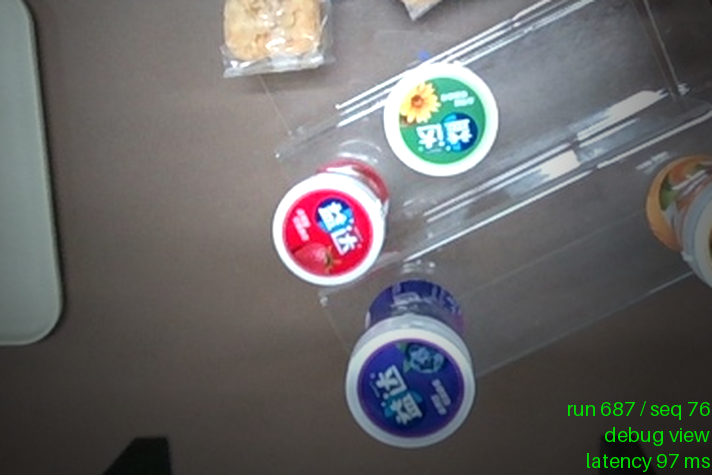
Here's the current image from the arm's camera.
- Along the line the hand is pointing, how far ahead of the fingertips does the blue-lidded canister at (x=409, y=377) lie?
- Roughly 150 millimetres
